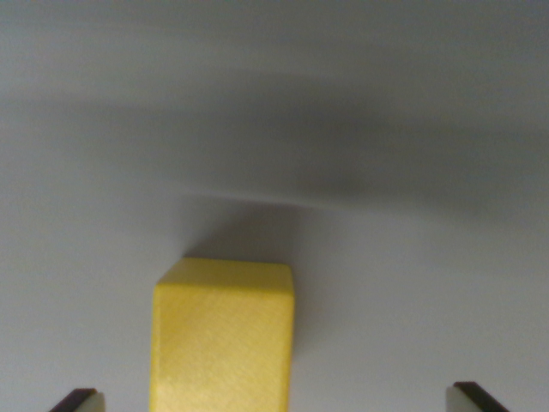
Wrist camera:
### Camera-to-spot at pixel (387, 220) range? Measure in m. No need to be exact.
About 0.20 m.

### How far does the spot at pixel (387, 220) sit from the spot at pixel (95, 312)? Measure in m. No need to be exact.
About 0.12 m.

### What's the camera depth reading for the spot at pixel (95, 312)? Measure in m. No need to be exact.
About 0.21 m.

